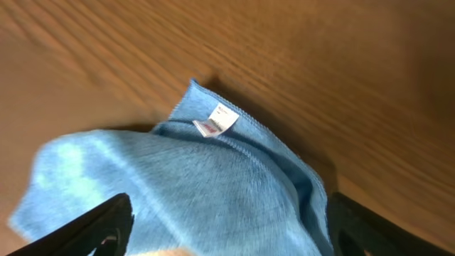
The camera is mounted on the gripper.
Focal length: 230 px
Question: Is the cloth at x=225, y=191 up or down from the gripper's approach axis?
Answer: Shift down.

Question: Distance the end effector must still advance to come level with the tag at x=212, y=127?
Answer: About 115 millimetres along the axis.

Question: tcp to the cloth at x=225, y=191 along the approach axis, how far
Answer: Looks like 79 millimetres.

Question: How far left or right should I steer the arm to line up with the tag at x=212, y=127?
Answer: From here, 12 millimetres to the left.

